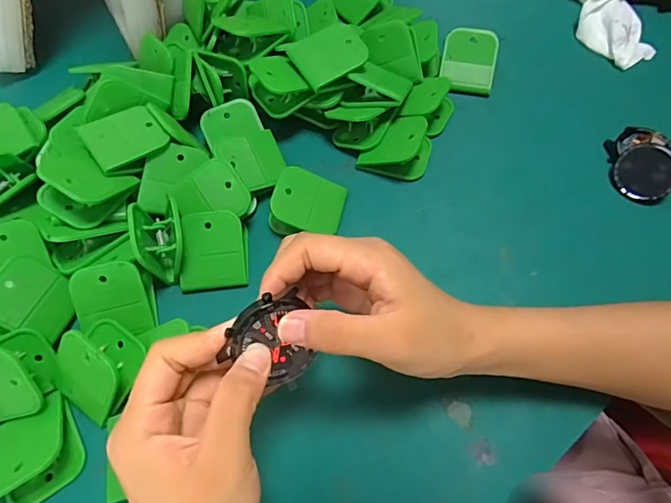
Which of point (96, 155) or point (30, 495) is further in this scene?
point (96, 155)

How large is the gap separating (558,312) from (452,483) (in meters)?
0.118

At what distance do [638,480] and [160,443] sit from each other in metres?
0.437

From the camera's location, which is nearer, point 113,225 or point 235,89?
point 113,225

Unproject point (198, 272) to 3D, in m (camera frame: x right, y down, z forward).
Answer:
(-0.098, 0.014, 0.340)

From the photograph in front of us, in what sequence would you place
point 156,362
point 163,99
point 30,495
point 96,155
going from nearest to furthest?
point 156,362, point 30,495, point 96,155, point 163,99

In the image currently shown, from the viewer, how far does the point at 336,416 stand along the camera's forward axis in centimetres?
29.1

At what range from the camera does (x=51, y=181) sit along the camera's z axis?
12.23 inches

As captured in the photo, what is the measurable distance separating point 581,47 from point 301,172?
0.294m

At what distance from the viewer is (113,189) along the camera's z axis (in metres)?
0.335

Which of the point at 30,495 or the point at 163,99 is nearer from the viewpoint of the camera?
the point at 30,495

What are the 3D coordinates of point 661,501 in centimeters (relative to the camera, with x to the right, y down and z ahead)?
(30.0, 22.9, 43.5)

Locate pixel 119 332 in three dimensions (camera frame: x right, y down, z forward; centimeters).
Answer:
(-14.3, 5.2, 31.7)

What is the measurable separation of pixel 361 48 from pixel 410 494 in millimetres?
312

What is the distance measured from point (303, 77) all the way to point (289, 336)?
0.728 feet

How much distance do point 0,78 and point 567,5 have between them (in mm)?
558

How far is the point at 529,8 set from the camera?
44.3 cm

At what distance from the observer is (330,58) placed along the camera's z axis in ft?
1.168

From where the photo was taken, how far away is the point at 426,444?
290 millimetres

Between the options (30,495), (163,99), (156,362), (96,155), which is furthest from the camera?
(163,99)

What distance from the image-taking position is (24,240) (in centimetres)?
34.3

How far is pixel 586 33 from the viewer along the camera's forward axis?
0.408 meters

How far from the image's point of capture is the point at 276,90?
1.176 ft
